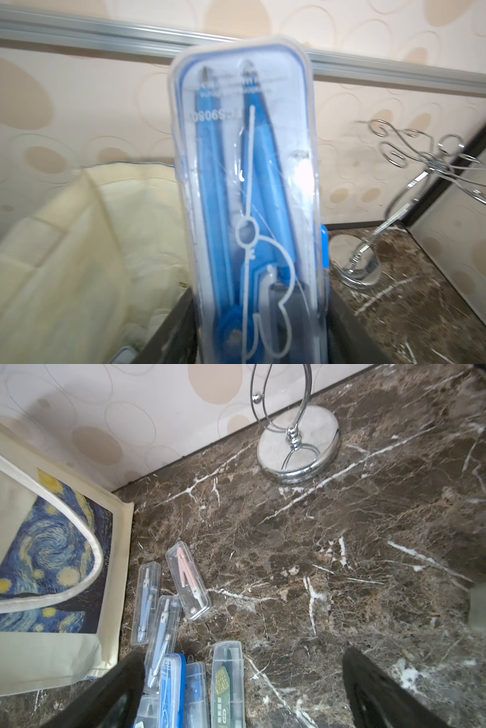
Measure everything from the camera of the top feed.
the surface at (160,71) camera distance (inches) = 13.2
the canvas bag @ (64,220) z distance from camera (inches) = 8.9
lens-to-surface at (116,123) distance (inches) = 14.9
front-most of the surface at (445,307), the surface at (85,267) = surface at (85,267)
spatial distance the surface at (442,13) to the canvas bag @ (64,220) (inches) = 23.9
